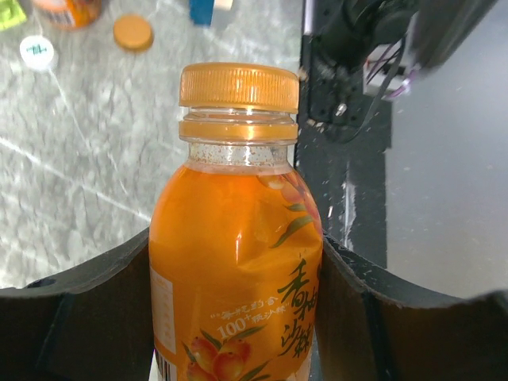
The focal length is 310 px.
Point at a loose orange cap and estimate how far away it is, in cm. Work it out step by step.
Position in the image: (132, 32)
Edge pixels: (113, 32), (153, 32)
Size in pixels = 153 - 113 = 40 px
Physical size ≈ 4.0 cm
Depth = focal length * physical size / size in pixels = 310 * 4.0 / 40 = 31.0 cm
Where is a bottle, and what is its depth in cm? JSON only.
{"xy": [236, 271], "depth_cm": 8.6}
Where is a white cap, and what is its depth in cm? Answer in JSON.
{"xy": [36, 51], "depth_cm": 30.0}
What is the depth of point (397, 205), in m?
0.370
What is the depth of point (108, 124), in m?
0.312
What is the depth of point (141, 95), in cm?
32.6
